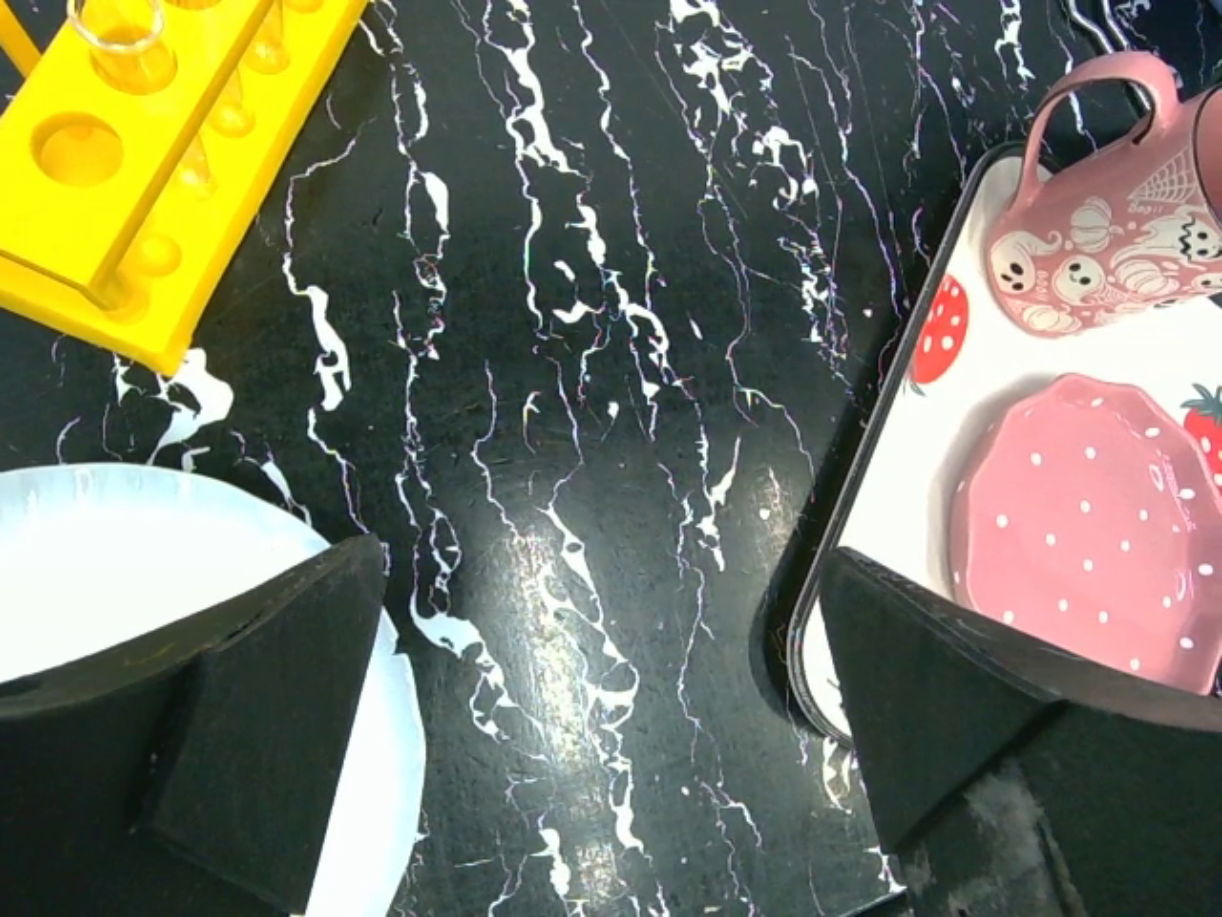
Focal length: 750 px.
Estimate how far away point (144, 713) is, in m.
0.071
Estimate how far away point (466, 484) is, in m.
0.320
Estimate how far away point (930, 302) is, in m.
0.392
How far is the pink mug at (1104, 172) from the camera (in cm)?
36.0
